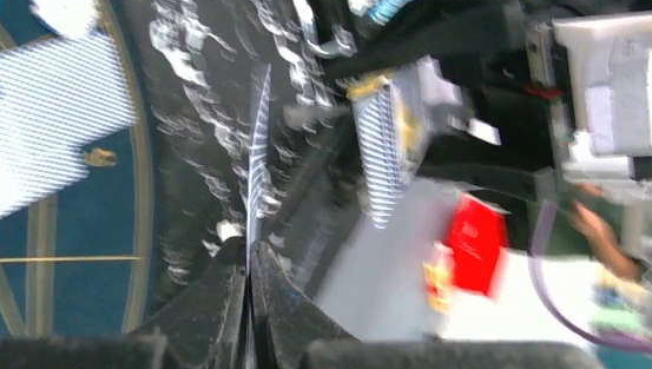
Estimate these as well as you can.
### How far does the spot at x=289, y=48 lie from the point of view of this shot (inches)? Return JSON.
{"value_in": 21.2}

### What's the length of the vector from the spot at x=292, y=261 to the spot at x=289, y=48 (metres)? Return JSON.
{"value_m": 0.228}

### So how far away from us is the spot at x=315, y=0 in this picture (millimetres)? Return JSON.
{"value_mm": 556}

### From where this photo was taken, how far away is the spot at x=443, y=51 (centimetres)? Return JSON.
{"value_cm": 27.9}

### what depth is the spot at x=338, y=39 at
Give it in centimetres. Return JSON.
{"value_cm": 58.0}

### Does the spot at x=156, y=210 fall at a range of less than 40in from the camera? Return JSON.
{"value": true}

